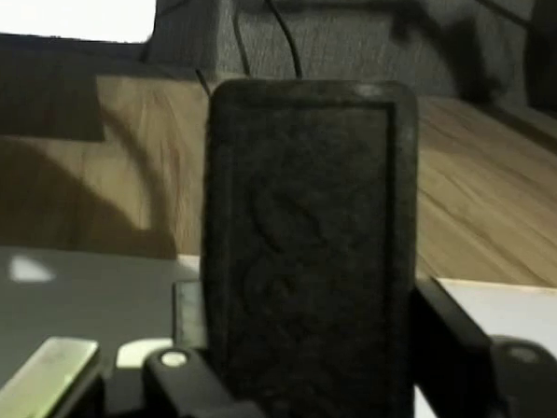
Question: Quick one: depth of point [32, 134]?
(a) 783 mm
(b) 422 mm
Answer: a

Question: What depth would a depth sensor at the camera report for the duster at [308, 225]?
(a) 165 mm
(b) 43 mm
(c) 84 mm
Answer: a

Question: how far the duster at [308, 225] from point [509, 328]
(a) 448 mm
(b) 941 mm
Answer: a

Question: Compare point [297, 29] with point [243, 174]: which one is closer to the camera?
(a) point [297, 29]
(b) point [243, 174]
Answer: b

Question: how far past point [13, 157] is point [322, 10], depth-wise
(a) 634 mm
(b) 442 mm
Answer: a

Question: Which has more distance from the camera: point [509, 328] or point [182, 368]?
(a) point [509, 328]
(b) point [182, 368]
Answer: a

Question: In the actual world, point [322, 10] is how far from point [243, 174]?
(a) 1225 mm
(b) 699 mm
Answer: a

